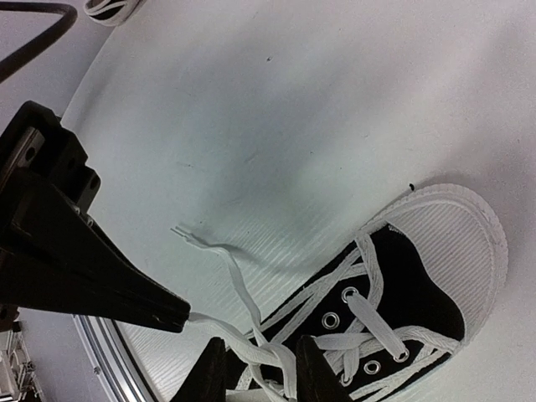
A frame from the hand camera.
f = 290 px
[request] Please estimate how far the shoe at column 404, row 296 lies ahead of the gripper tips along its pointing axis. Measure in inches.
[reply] Close to 1.1 in.
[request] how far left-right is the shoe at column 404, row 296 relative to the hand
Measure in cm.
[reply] It comes to 6.7 cm to the right.
